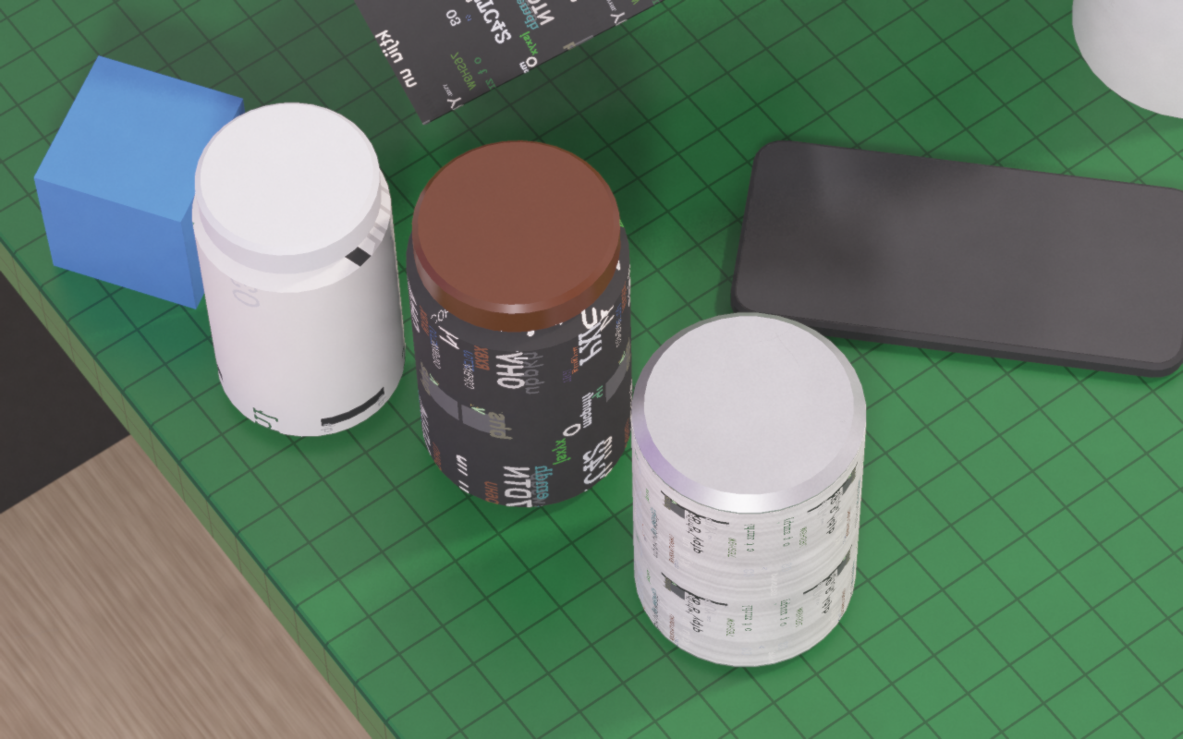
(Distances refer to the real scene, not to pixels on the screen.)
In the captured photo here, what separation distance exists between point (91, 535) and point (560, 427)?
3.459 feet

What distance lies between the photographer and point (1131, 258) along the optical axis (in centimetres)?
151.1

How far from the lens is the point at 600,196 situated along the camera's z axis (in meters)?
1.388

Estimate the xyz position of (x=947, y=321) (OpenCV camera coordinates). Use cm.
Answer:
(12.3, -1.6, 149.9)

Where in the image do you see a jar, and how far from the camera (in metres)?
(521,323), 1.373 metres

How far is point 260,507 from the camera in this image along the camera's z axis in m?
1.474

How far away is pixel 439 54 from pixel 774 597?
0.742ft

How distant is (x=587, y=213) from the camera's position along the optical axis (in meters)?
1.385

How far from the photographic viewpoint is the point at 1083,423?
1485 mm

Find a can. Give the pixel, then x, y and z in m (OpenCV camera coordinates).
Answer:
(747, 488), at (0.048, 0.037, 1.347)

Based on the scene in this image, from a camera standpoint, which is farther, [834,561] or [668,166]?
[668,166]

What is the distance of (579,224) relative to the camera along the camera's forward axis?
1383 millimetres

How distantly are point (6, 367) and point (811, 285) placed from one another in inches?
36.42

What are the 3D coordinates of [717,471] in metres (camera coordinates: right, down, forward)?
(0.039, 0.032, 1.350)

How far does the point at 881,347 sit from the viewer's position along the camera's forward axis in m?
1.503

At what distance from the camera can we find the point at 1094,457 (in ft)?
4.850

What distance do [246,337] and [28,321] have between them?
0.908 metres
